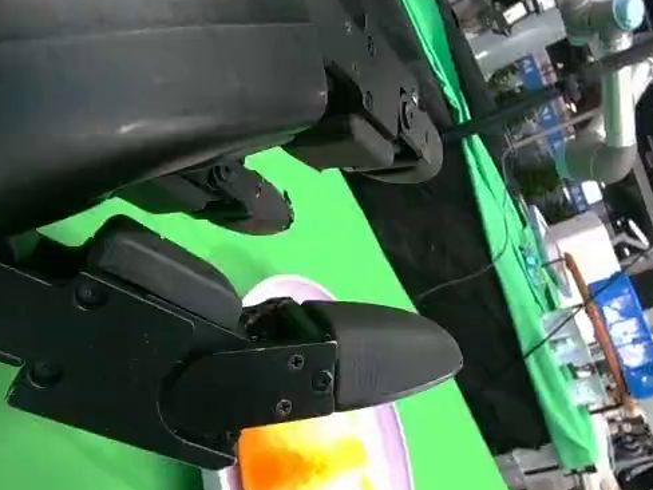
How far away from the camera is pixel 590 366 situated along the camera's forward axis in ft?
3.185

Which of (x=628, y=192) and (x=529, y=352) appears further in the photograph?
(x=628, y=192)

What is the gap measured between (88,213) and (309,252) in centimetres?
19.8

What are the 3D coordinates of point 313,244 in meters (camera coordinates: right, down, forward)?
(-0.010, 0.000, 0.409)

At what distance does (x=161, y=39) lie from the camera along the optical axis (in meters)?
0.065

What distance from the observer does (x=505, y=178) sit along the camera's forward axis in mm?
1051

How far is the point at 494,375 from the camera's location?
953 millimetres

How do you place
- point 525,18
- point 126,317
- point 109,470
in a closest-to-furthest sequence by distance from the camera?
point 126,317 → point 109,470 → point 525,18

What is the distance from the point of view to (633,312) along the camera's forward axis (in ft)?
3.122

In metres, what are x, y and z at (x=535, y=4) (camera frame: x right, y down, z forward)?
(0.540, -0.621, 1.359)

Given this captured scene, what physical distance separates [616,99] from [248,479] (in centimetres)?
144.8

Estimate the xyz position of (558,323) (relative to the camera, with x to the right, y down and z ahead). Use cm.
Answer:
(41.8, 14.2, 93.3)

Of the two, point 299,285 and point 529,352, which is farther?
point 529,352

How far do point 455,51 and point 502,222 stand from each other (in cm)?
33.7

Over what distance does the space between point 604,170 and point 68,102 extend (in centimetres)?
163.9

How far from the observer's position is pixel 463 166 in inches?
33.13

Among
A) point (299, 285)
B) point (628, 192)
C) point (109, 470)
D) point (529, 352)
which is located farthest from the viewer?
point (628, 192)

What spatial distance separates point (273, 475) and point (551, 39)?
61.55 inches

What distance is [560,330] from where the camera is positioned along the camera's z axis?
0.941 m

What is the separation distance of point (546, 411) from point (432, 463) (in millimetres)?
582

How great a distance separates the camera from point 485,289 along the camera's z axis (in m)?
0.902

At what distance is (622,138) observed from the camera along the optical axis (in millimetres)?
1391

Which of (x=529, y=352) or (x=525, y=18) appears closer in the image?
(x=529, y=352)
